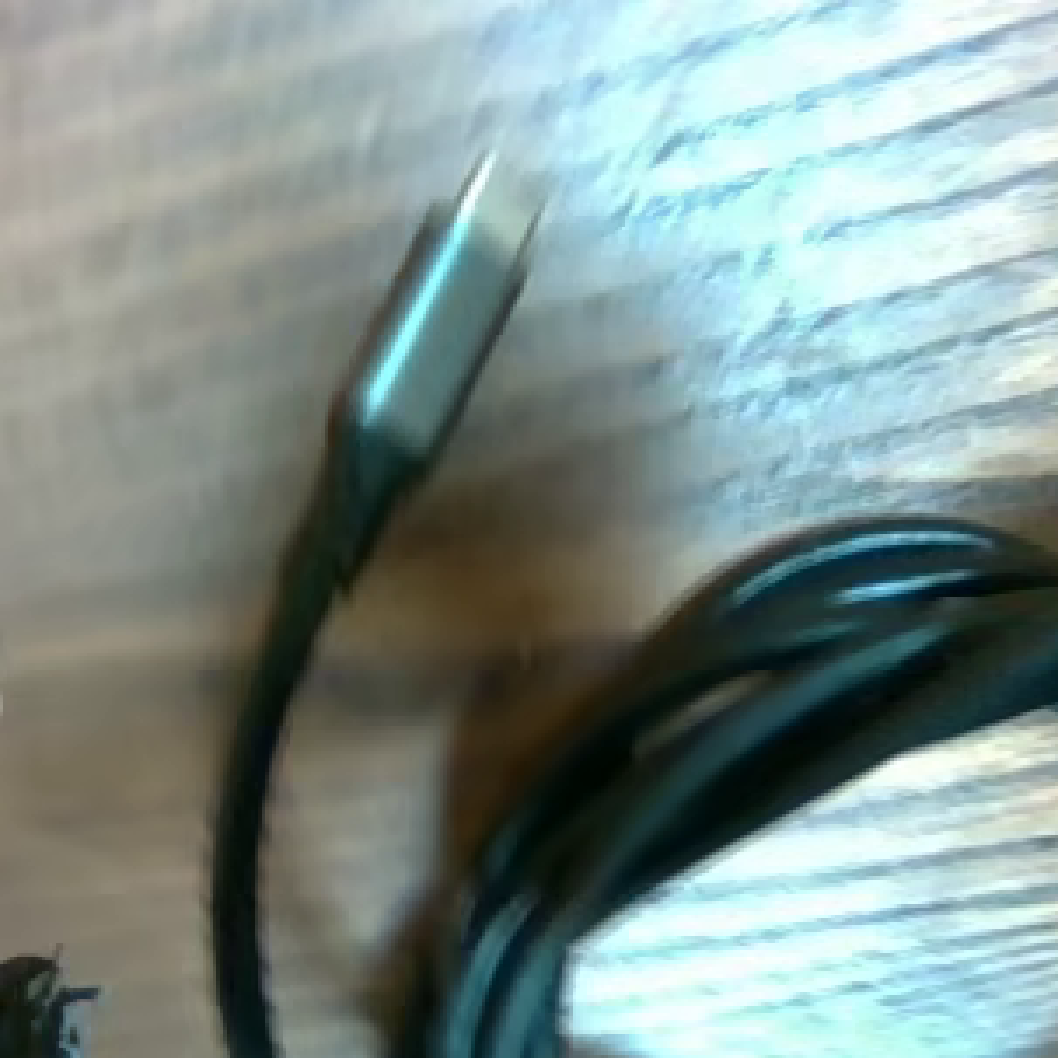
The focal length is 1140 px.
What length does the silver-tipped plug at pixel 455,295 have in millimetres?
About 29mm.
In this image, is the silver-tipped plug at pixel 455,295 narrower than 25mm? Write 1 for yes and 0 for no.
1
